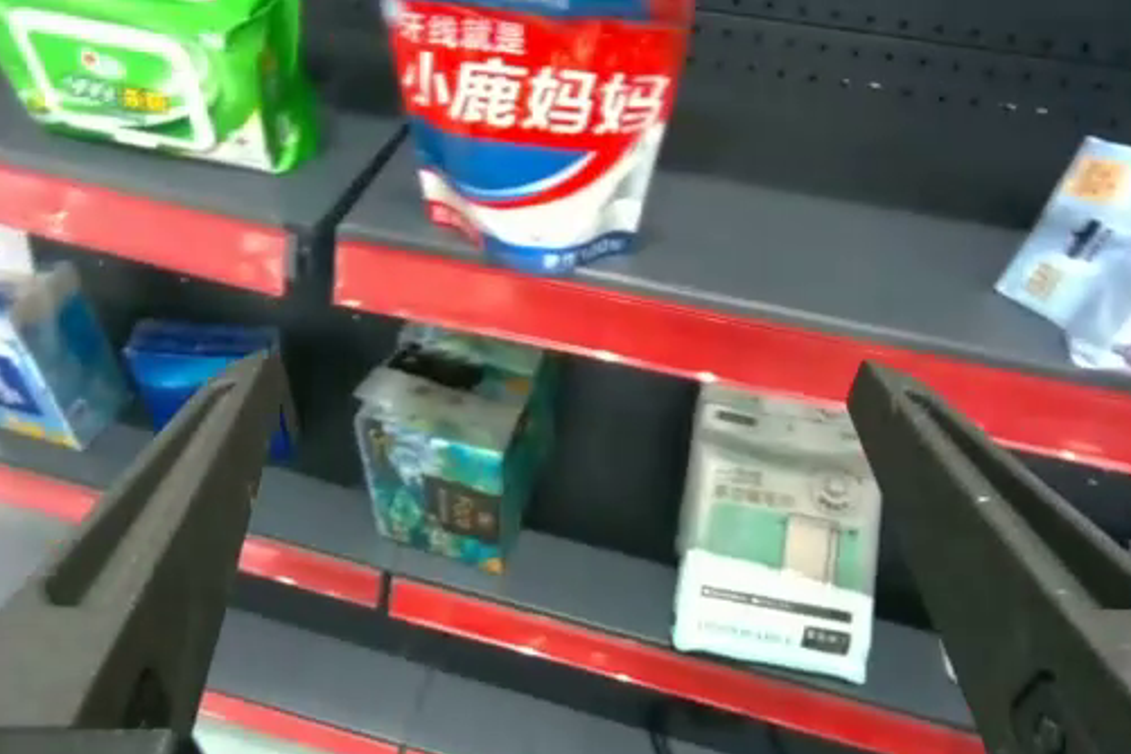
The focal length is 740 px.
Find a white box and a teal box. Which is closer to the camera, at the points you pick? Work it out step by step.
White box: pixel (775, 529), depth ≈ 69.5 cm
Teal box: pixel (448, 439), depth ≈ 61.3 cm
Comparison: 61.3 < 69.5
Closer to the camera: teal box
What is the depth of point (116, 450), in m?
0.838
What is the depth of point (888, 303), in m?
0.421
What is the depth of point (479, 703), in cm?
100.3
